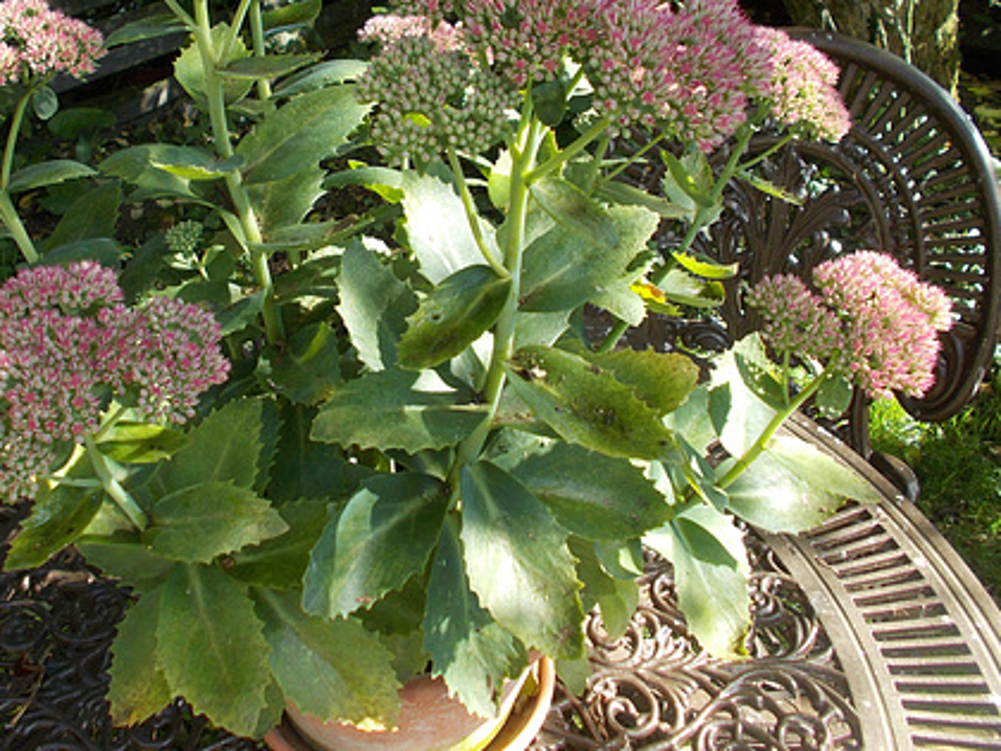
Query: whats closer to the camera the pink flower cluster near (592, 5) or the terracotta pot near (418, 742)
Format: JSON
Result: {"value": "pink flower cluster"}
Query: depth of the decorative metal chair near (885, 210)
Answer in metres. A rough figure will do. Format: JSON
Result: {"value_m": 0.93}
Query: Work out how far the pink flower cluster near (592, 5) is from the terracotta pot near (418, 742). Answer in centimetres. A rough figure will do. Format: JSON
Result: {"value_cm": 41}
